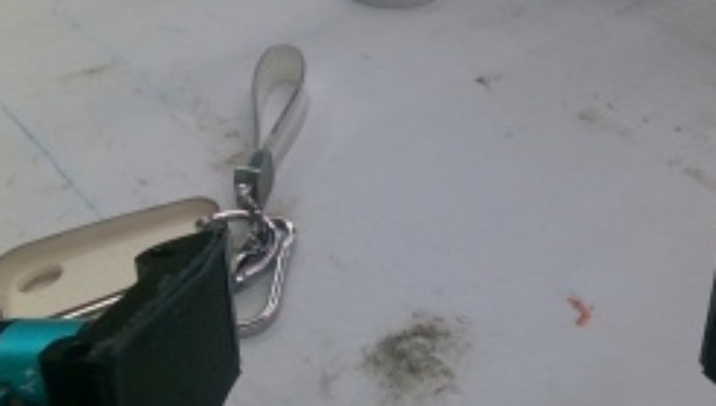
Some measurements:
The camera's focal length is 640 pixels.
the surface at 527,144 distance from the surface at 436,270 (metres): 0.082
the surface at 527,144 distance from lens (metres): 0.256
depth of the surface at 568,203 (metres): 0.228
3D distance between the surface at 585,235 and the surface at 568,203 (metres): 0.017
how much farther the surface at 489,74 is than the surface at 436,270 (metres): 0.094
sensor-to-surface at 325,188 distance (metres): 0.237
